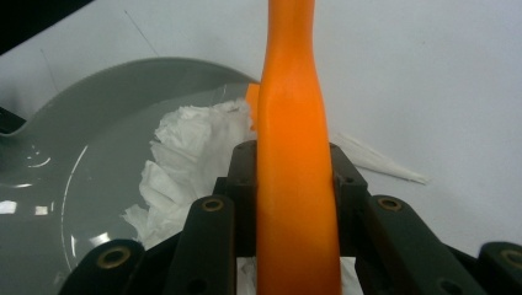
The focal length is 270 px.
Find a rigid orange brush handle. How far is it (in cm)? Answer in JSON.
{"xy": [298, 242], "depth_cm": 7.2}
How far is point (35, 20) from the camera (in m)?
0.29
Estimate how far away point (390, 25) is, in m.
0.20
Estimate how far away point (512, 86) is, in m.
0.16
